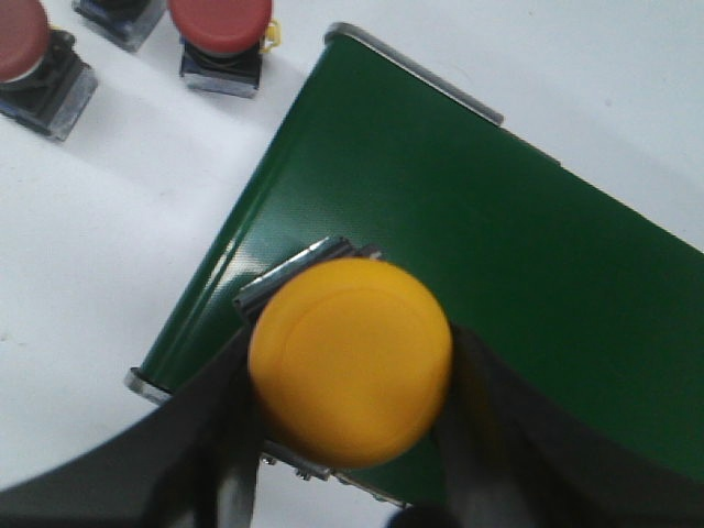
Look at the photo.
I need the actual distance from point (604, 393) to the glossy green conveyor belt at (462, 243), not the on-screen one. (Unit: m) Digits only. 0.09
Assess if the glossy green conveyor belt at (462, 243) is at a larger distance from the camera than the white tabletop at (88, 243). no
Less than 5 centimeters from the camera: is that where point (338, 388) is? no
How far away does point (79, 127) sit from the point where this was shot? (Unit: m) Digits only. 0.26
